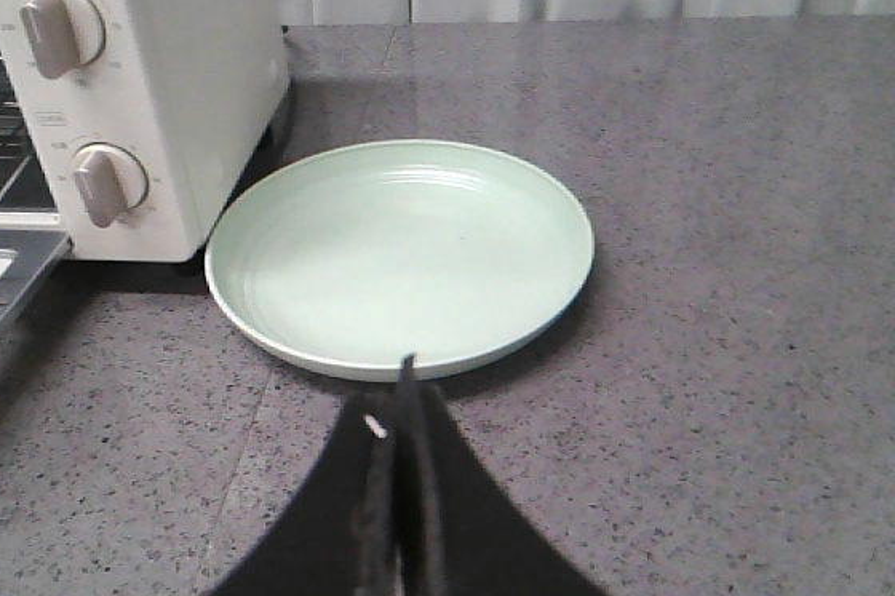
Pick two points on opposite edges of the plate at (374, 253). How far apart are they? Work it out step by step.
Real span: about 18.8 cm
Edges: (207, 275), (593, 244)
Apparent span = sqrt((593 - 207)^2 + (275 - 244)^2) = 387 px
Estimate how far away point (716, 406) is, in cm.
33.4
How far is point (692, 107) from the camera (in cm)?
55.0
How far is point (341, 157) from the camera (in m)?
0.48
